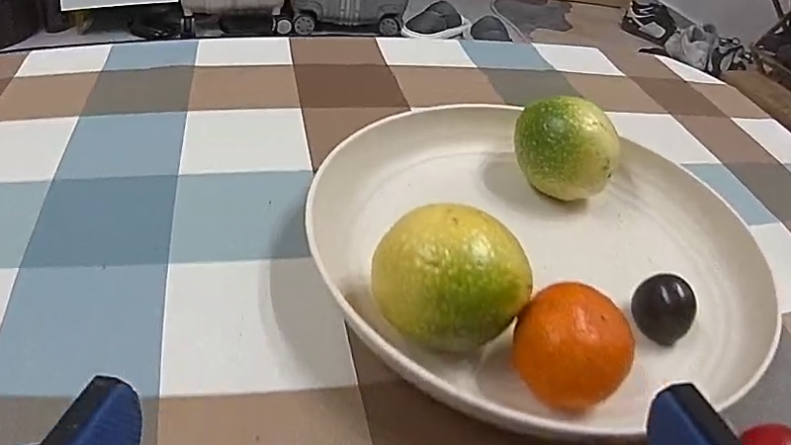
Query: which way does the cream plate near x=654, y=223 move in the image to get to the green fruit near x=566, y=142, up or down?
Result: up
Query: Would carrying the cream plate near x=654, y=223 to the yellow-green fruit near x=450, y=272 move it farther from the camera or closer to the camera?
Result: closer
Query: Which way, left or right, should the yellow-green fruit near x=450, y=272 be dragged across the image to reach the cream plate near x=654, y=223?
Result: right
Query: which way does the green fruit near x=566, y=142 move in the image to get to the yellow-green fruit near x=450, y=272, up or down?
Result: down
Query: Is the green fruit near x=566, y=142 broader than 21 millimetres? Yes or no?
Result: yes
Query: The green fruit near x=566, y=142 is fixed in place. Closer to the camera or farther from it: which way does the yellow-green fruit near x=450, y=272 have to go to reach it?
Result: farther
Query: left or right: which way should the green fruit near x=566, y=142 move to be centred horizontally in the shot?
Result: left
